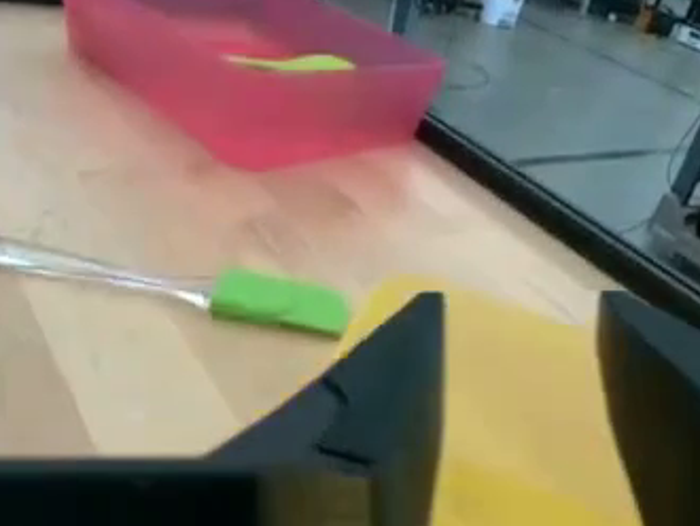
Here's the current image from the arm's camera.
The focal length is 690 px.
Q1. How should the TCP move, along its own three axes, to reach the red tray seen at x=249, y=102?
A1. left 12.7 centimetres; down 2.8 centimetres; forward 29.4 centimetres

